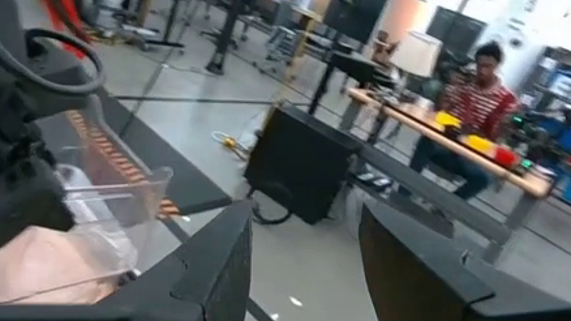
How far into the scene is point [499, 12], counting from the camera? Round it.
Roughly 425 centimetres.

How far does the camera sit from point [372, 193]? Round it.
Roughly 286 centimetres.

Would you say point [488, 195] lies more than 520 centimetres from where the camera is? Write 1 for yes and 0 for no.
0

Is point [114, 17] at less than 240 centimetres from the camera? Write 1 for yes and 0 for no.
0

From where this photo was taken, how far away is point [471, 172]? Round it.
Roughly 274 centimetres.

